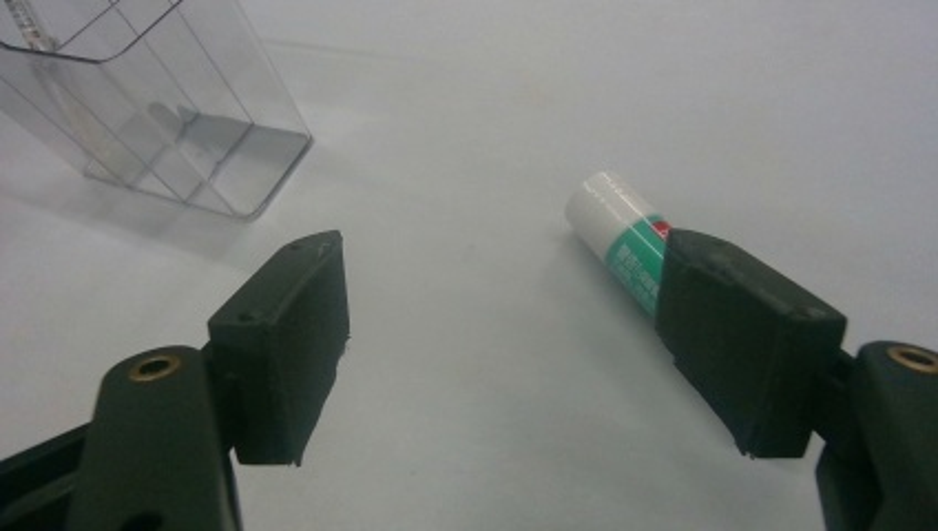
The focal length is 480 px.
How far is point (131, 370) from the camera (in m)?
0.067
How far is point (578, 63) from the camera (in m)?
0.250
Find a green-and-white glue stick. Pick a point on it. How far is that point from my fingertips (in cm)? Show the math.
Where the fingertips would meet: at (506, 293), depth ≈ 11.2 cm
Green-and-white glue stick: at (622, 228), depth ≈ 16.2 cm
Forward = object depth − fingertip depth = 16.2 − 11.2 = 5.0 cm
Right of the fingertips ≈ 4.3 cm
Down from the fingertips ≈ -1.9 cm
Straight-line distance = √(forward² + right² + down²) = √(5.0² + 4.3² + (-1.9)²) = 6.9 cm
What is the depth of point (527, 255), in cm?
19.1
